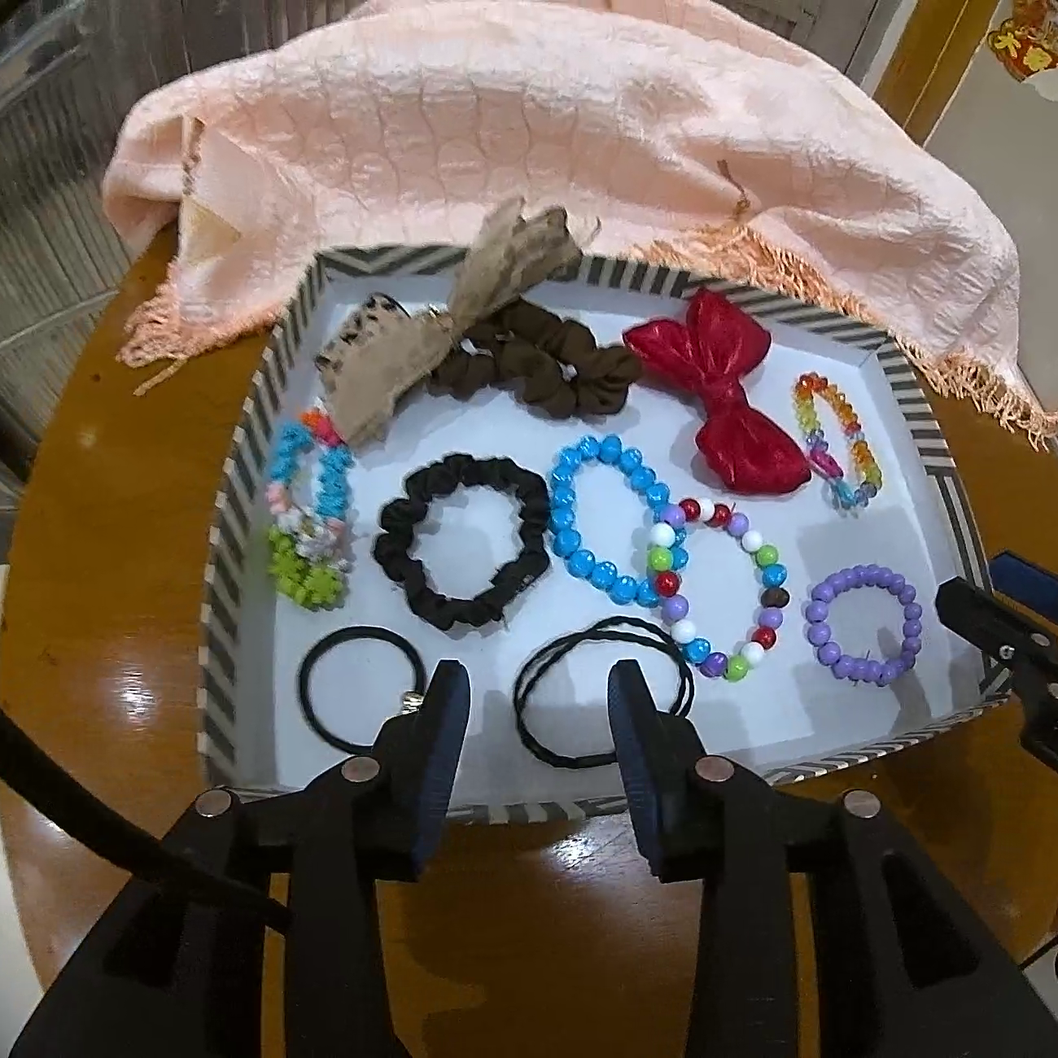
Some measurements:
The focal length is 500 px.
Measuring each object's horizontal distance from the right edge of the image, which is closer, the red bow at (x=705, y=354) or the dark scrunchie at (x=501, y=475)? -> The red bow.
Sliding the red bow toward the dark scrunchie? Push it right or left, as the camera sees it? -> Left.
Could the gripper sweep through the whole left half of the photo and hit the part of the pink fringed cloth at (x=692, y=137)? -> No.
